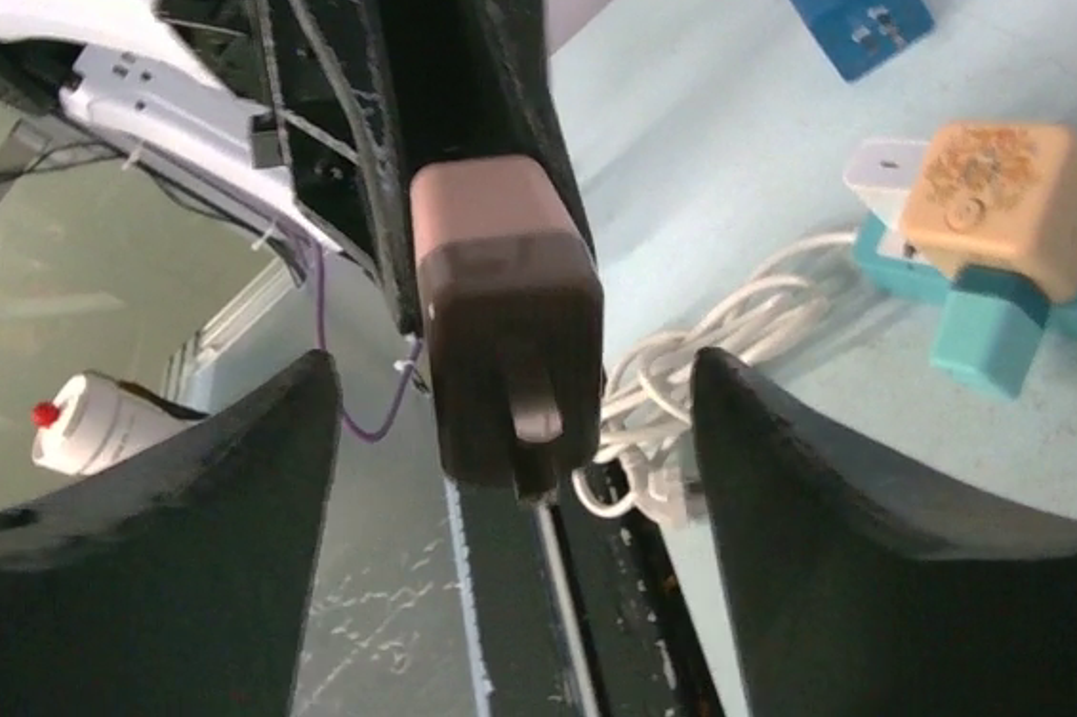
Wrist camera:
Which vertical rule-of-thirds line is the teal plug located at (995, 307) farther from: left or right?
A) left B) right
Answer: A) left
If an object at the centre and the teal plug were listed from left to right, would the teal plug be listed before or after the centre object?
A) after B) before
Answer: A) after
